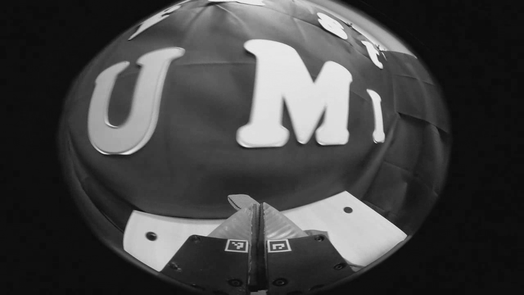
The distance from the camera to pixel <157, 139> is 228 mm.
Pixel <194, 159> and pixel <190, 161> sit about 14 mm from each other.
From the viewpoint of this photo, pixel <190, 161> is 271 mm away.
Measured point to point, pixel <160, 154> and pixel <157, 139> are 42 mm apart.
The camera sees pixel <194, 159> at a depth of 272 mm.
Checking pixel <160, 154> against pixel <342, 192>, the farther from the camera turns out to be pixel <342, 192>.
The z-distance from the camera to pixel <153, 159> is 240 mm.
